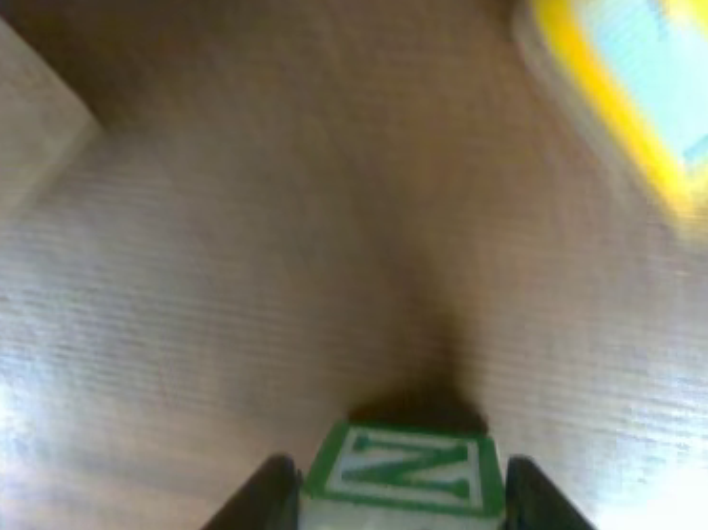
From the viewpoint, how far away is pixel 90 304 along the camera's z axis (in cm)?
12.3

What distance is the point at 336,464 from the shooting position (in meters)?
0.094

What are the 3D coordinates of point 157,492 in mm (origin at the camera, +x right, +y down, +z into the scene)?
(-40, 47, 131)

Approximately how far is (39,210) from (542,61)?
0.095 meters

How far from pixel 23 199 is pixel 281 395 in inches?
2.36

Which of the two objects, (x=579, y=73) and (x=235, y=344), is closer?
(x=579, y=73)

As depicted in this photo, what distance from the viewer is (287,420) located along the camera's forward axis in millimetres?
121

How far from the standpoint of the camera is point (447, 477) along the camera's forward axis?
0.091m

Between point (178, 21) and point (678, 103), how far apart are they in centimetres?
8.0

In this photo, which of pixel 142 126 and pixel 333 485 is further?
pixel 142 126

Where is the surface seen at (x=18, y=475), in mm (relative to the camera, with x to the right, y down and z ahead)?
(-71, 45, 136)

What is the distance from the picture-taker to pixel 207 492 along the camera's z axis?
0.129 metres

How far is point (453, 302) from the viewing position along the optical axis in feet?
0.360

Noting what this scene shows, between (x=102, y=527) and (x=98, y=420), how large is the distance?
0.025 meters

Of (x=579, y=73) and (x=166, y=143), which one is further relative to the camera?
(x=166, y=143)

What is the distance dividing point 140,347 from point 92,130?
0.137ft

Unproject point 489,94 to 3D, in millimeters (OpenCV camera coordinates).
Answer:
(22, -28, 100)

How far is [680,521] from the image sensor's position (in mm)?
112

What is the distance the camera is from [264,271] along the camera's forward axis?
115 mm

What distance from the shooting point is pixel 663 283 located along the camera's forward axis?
0.102m
